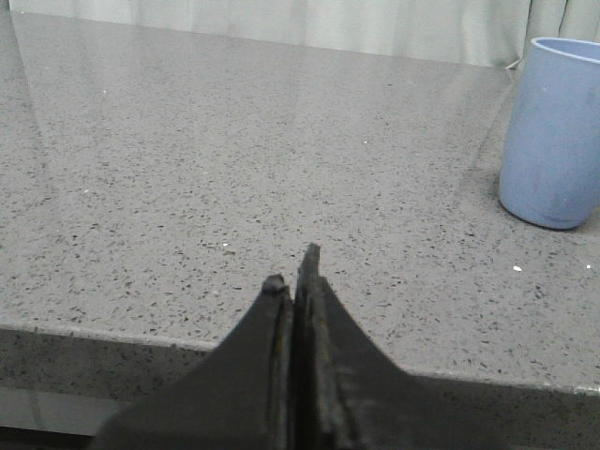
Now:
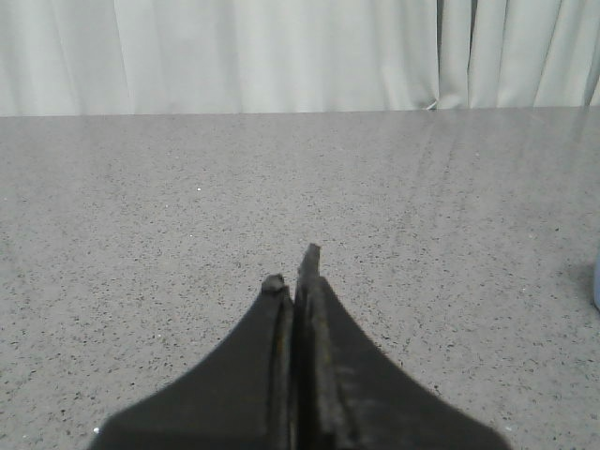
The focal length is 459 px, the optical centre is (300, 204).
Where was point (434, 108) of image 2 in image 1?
[514, 68]
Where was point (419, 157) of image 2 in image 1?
[500, 102]
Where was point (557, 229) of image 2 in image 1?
out of view
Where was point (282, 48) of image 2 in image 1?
out of view
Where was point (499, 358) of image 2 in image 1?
out of view
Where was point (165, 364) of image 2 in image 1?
[201, 218]
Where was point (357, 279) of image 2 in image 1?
[432, 184]
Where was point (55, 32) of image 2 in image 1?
out of view
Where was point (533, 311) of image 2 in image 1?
out of view
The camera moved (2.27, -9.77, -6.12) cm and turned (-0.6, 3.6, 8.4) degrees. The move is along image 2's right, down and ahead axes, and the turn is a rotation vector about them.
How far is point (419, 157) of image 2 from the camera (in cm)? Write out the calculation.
Match in image 1: (500, 102)
Lens distortion: small
With the camera's turn undone = (500, 102) rotated by (0.6, -3.6, -8.4) degrees = (450, 74)
Parallax in y = 74 − 157 = -83 px
Pixels from centre = 74 − 204 = -130 px
Depth = (focal length × move down − pixels from centre × move ahead) ÷ parallax = (459 × (-9.77) − (-130) × (-6.12)) ÷ (-83) = (-4484.43 − 795.6) ÷ (-83) = -5280.03 ÷ (-83) = 63.6 cm
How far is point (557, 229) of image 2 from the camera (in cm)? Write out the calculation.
Match in image 1: out of view, so can't triangulate
Depth by eye ≈ 48.0 cm
